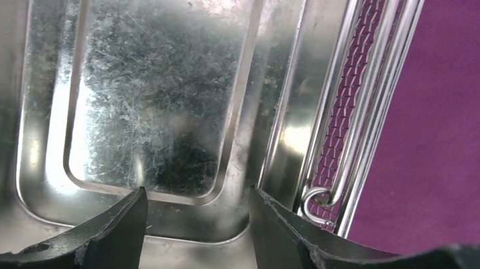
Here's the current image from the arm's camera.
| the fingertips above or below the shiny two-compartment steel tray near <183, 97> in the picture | below |
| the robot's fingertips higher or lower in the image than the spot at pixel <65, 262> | higher |
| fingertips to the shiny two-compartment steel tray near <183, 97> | 5.7 centimeters |
